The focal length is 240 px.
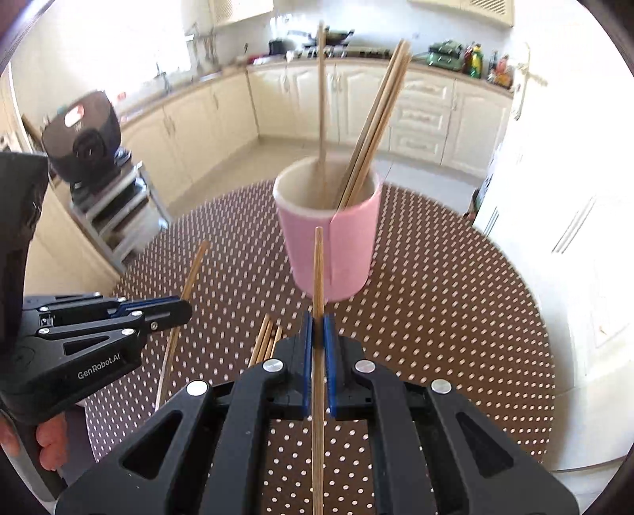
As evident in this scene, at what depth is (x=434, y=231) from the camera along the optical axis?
0.910 ft

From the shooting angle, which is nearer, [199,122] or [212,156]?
[199,122]

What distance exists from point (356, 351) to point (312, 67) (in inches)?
72.90

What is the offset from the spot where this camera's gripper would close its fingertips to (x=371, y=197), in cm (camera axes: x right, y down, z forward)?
(3.7, -7.9, 3.5)

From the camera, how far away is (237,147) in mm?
1832

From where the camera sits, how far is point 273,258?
0.889ft

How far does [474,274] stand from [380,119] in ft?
0.623

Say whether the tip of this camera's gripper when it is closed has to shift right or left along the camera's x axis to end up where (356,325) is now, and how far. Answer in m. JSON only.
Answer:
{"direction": "right", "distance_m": 0.035}

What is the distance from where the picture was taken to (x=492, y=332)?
0.188 m

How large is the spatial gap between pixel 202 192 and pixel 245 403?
1794 millimetres

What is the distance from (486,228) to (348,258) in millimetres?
681

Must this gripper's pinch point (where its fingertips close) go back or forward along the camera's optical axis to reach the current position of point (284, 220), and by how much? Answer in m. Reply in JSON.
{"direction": "forward", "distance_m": 0.046}

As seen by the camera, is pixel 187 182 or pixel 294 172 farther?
pixel 187 182

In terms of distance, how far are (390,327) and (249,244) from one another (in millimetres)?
185

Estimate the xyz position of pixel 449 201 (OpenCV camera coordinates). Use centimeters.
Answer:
(81.7, -35.1, 131.5)

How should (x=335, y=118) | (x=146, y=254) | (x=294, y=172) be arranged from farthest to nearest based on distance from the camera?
1. (x=335, y=118)
2. (x=146, y=254)
3. (x=294, y=172)

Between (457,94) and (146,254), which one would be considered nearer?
(146,254)

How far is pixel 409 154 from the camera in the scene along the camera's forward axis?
5.111ft

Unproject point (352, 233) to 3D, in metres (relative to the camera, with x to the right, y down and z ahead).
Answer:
(0.026, -0.018, 0.173)

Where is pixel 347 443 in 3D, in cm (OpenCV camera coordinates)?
(2.4, 14.1, 14.8)

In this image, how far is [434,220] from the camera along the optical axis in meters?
0.289

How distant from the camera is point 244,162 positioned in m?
1.795

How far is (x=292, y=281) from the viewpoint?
25.0cm

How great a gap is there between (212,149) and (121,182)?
1.156m

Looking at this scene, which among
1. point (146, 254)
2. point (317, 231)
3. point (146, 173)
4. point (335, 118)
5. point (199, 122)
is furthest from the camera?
point (335, 118)

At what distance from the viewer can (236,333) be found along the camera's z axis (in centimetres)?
21.7

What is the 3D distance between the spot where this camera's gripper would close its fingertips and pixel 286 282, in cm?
12.5
